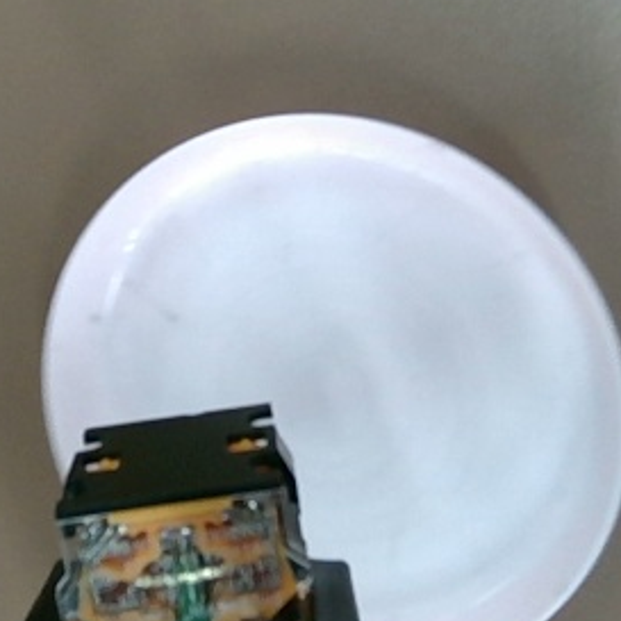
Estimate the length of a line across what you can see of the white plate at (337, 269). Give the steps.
Real size ≈ 18.1 cm
Edge pixels: (93, 218), (618, 511)
Size in the image = √((618 - 93)² + (511 - 218)²) = 601 px
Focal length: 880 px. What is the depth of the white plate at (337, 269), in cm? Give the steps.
Distance = focal length · real size / size in the image = 880 · 18.1 / 601 = 26.5 cm
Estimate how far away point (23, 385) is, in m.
0.32
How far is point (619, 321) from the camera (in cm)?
25.5
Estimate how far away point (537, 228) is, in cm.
24.3
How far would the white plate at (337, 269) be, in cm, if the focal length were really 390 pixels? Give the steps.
Distance = focal length · real size / size in the image = 390 · 18.1 / 601 = 11.7 cm
